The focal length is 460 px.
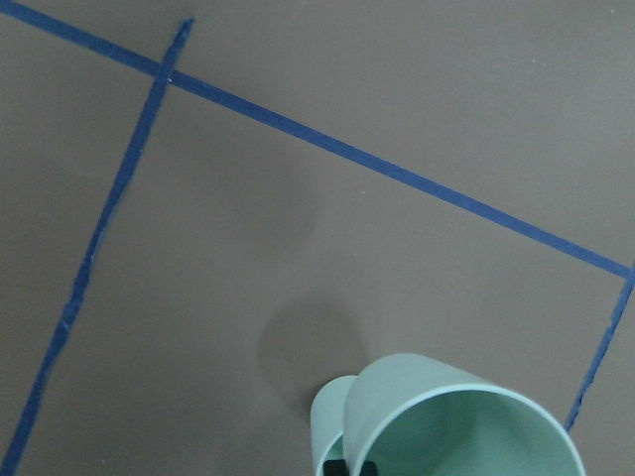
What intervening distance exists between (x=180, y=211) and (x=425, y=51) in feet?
0.67

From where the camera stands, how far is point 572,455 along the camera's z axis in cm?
17.7

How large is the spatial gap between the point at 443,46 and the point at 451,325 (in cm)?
20.7

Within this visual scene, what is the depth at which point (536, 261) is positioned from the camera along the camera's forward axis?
36.0 cm

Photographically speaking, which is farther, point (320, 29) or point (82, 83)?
point (320, 29)

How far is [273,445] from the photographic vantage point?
33.8 cm

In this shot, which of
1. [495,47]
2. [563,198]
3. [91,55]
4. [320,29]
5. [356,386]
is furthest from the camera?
[563,198]

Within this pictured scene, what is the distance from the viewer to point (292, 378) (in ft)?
1.10

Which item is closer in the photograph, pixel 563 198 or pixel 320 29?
pixel 320 29

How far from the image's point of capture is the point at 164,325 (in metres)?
0.32

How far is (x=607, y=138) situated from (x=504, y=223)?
108 mm

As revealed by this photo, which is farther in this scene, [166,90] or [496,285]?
[496,285]

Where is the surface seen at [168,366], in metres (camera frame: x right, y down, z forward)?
(-0.103, 0.088, 0.319)

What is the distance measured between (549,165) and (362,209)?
0.496 feet

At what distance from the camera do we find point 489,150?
344 mm

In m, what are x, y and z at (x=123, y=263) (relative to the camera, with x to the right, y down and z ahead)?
(-0.129, 0.016, 0.307)

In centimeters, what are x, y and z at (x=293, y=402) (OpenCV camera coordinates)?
(-1.8, 11.9, 33.7)

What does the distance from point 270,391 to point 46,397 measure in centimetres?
15.0

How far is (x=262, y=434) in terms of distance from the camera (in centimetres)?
33.6

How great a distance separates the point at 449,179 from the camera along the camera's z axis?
34.1 cm

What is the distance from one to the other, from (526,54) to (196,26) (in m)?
0.24

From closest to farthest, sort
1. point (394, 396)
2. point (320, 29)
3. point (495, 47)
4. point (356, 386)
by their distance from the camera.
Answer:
point (394, 396) → point (356, 386) → point (320, 29) → point (495, 47)

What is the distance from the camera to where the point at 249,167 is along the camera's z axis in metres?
0.32
